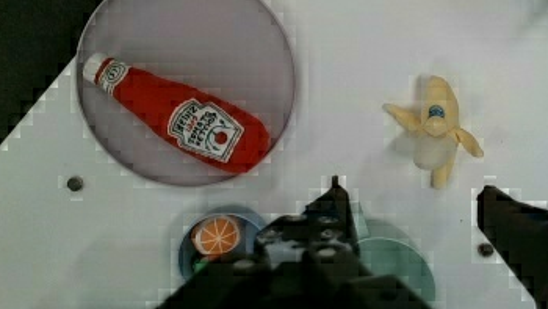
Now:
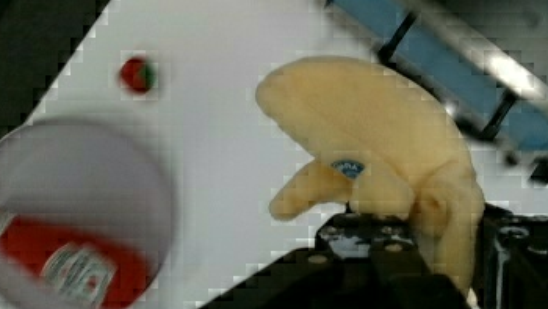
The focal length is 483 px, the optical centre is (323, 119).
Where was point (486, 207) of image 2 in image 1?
on the gripper
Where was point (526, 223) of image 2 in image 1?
on the gripper
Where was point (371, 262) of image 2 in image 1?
on the gripper
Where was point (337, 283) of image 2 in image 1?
on the gripper
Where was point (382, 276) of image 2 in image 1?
on the gripper
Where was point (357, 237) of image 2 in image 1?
on the gripper
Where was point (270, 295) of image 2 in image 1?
on the gripper
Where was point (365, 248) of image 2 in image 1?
on the gripper
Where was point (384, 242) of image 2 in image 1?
on the gripper
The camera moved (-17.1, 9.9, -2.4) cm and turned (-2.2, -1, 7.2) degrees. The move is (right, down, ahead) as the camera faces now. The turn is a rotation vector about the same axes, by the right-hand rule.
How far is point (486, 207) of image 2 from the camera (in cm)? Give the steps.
Same point in image 1: it moves with the camera, so can't triangulate
Estimated depth: about 15.0 cm
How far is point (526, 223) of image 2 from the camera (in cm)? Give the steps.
Same point in image 1: it moves with the camera, so can't triangulate
Estimated depth: about 13.3 cm
